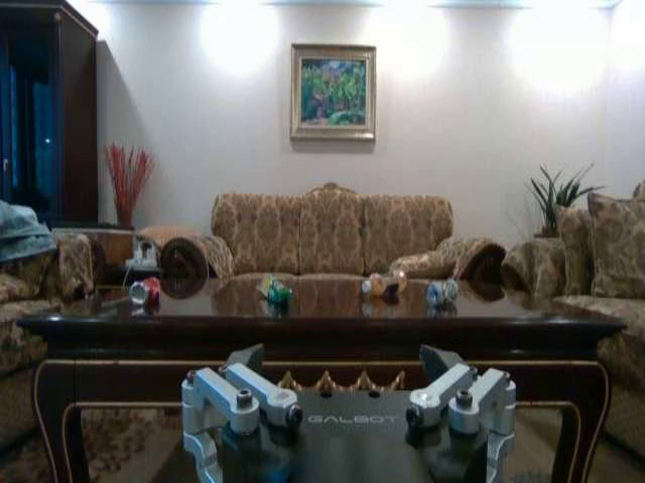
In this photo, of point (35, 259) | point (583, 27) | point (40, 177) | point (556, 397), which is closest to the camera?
point (556, 397)

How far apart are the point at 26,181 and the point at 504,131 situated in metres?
4.21

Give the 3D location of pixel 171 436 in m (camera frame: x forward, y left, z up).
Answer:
(1.471, 0.703, -0.649)

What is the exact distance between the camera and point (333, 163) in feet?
10.14

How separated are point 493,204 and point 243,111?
2466 millimetres

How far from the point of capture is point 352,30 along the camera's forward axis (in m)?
3.07

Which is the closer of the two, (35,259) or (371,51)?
(35,259)

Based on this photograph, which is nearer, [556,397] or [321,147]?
[556,397]

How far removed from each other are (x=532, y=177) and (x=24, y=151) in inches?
176.29

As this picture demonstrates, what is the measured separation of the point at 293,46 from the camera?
3.03 meters

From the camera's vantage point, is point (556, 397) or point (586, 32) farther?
point (586, 32)

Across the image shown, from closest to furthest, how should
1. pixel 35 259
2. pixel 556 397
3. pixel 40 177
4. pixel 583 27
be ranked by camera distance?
pixel 556 397 → pixel 35 259 → pixel 40 177 → pixel 583 27

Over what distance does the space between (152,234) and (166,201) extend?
56.6 centimetres

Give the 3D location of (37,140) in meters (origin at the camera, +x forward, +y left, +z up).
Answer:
(2.667, 2.380, 0.653)

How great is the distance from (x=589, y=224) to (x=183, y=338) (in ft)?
6.62

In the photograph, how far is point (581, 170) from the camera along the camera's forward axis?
10.234 ft

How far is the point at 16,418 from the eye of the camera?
1325 mm

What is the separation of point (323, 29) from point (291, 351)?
275.4 centimetres

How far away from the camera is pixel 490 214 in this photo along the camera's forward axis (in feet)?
10.22

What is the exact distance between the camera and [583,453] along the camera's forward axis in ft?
3.19

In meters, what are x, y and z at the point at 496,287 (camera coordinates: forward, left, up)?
(1.538, -0.802, -0.146)

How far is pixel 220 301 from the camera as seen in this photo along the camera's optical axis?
1.14 m

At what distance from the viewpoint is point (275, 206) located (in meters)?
2.81
